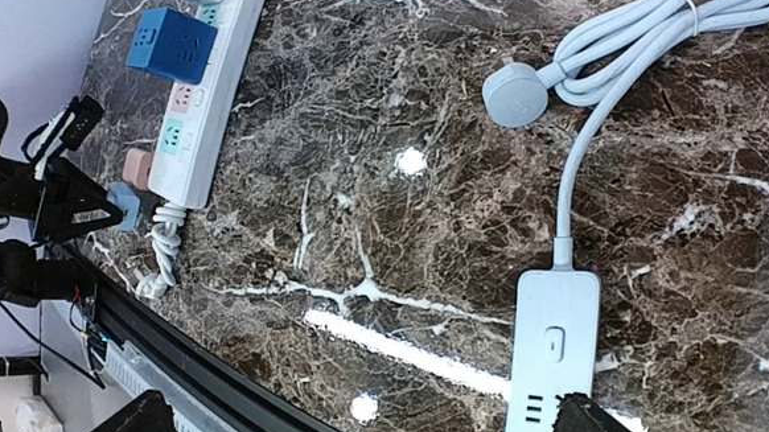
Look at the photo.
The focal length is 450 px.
If something moved straight from the lens to each object at the same pace, which trip, to the white power strip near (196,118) or the plug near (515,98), would be slower?
the white power strip
If a card slides sideways across the lens and the white power strip is still visible after the plug is hidden, which side did the card come from, left or right?
right
Which side of the gripper, from the camera's view, would an incorrect description put the plug on, left or right?
left
If the two vertical halves of the frame changed places, would the white power strip be found to the left of the centre line?
no
With only the camera's flash lighting them and equally reflective surfaces, which should I tell someone will look dimmer, the white power strip or the plug?
the white power strip
